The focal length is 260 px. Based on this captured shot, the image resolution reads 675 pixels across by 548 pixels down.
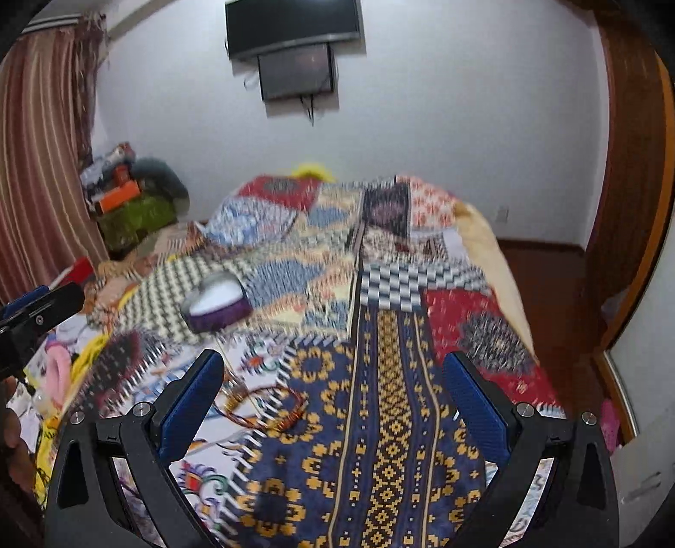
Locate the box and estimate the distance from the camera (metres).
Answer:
(217,307), 0.309 metres

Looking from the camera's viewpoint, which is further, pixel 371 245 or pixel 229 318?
pixel 371 245

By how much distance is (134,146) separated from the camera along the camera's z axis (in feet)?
4.481

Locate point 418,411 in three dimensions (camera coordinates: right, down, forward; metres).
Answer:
(0.066, 0.110, 0.187)

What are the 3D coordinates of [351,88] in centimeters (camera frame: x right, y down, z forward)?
(8.2, -99.2, 116.1)

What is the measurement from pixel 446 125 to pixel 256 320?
144.8 centimetres

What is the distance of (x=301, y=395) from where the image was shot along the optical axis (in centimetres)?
20.8

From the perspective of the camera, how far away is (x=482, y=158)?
4.200 feet

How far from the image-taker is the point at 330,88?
1.118 meters

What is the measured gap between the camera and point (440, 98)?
1126 millimetres

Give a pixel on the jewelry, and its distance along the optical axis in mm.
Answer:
(261, 408), 194 mm

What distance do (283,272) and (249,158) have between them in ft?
4.331

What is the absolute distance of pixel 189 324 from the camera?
31.5 centimetres

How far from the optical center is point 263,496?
11.5 centimetres

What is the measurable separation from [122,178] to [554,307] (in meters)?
2.602

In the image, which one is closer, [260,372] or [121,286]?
[260,372]

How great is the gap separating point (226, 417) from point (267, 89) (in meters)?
1.485

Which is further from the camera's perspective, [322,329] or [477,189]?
[477,189]

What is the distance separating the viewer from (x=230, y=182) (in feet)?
5.035
